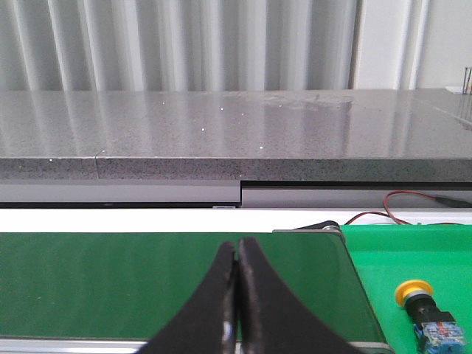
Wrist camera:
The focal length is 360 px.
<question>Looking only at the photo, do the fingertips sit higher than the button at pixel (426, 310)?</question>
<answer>yes</answer>
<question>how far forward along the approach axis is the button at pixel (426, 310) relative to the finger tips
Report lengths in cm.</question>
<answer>~18.2 cm</answer>
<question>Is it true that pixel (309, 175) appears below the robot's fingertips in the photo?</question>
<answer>no</answer>
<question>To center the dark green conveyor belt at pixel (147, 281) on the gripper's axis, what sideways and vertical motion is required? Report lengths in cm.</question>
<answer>left by 8.3 cm; down by 14.3 cm</answer>
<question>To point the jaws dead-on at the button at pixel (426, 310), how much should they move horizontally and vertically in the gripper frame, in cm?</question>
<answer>right by 17.9 cm; down by 17.7 cm</answer>
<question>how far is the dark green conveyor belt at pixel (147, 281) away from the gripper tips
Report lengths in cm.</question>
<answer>~24.3 cm</answer>
